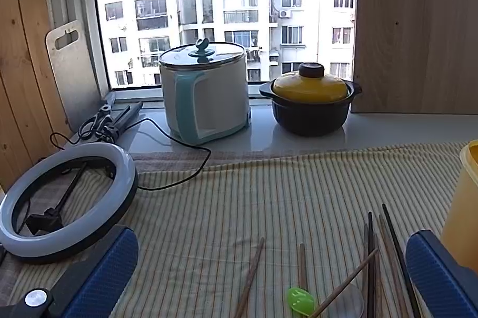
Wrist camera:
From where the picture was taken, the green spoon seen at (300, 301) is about 0.30 meters away.
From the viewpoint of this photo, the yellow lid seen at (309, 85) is 0.59 meters away.
